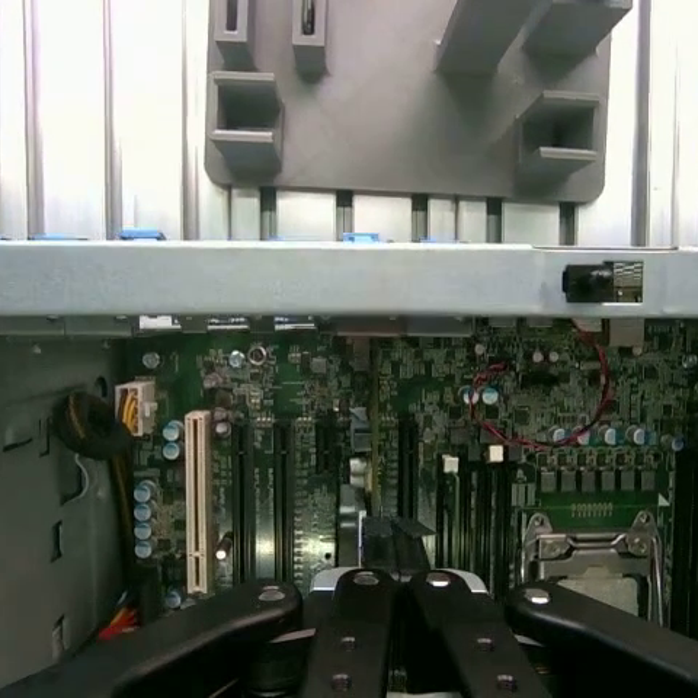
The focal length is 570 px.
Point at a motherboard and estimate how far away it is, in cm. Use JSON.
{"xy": [522, 442], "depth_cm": 28.8}
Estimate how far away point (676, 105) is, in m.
0.308
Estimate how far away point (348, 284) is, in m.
0.132
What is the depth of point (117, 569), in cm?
27.5
